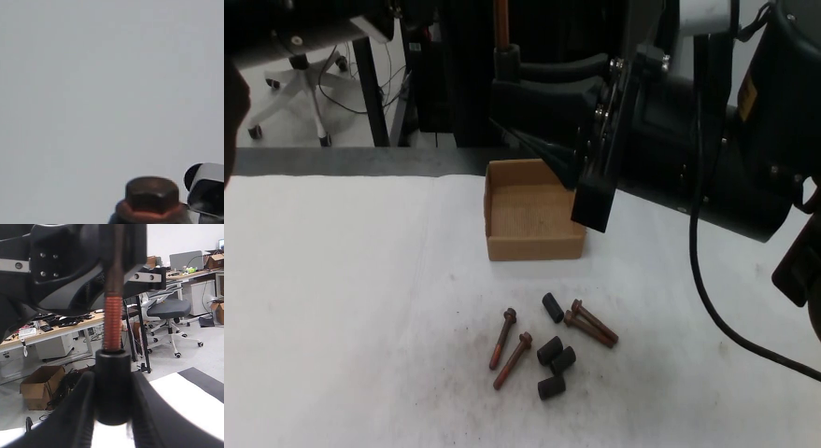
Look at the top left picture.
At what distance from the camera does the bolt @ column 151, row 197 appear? It's roughly 4 inches from the lens.
